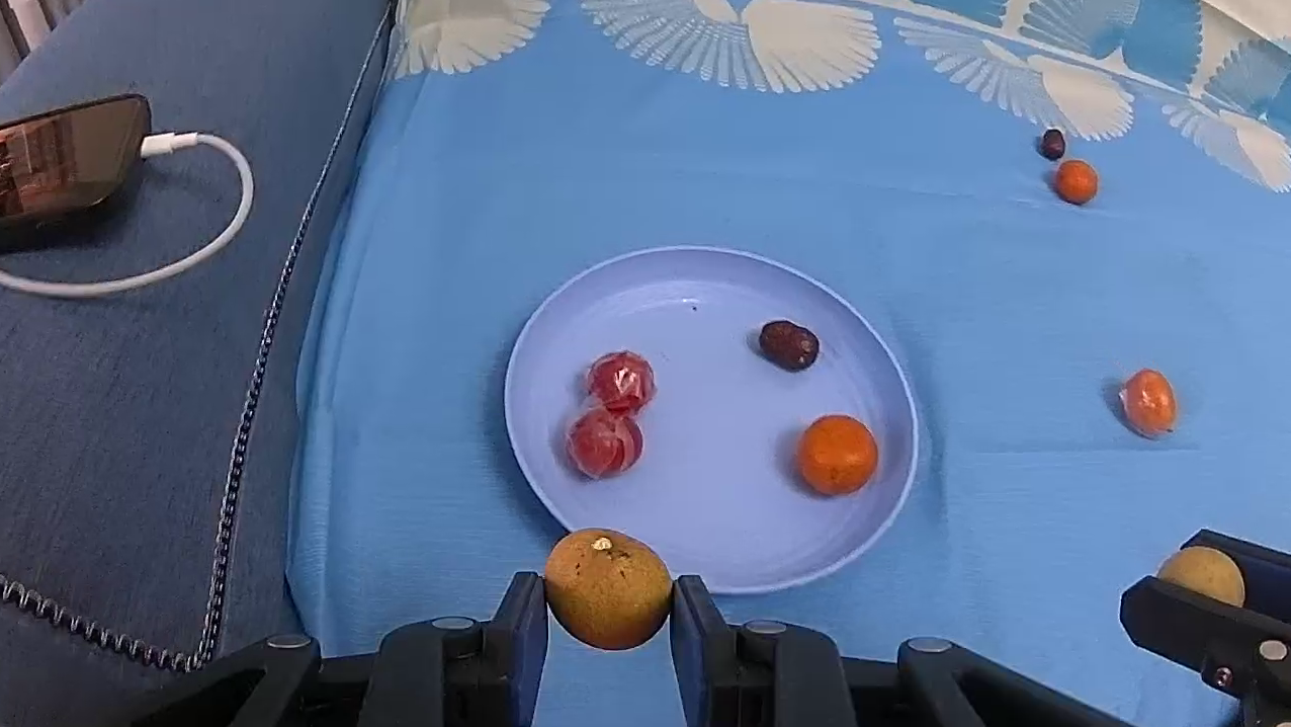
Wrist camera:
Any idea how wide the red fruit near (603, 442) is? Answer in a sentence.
The breadth of the red fruit near (603, 442) is about 3.2cm.
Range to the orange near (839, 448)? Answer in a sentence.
The orange near (839, 448) lies at roughly 32.8cm from the camera.
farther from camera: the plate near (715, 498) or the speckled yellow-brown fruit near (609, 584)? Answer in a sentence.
From the camera's viewpoint, the farther of the plate near (715, 498) and the speckled yellow-brown fruit near (609, 584) is the plate.
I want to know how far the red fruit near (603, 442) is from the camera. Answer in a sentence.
Looking through the camera, the red fruit near (603, 442) is about 32.8cm away.
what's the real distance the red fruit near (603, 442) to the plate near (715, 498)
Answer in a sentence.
The 3D distance between the red fruit near (603, 442) and the plate near (715, 498) comes to 5.8cm.
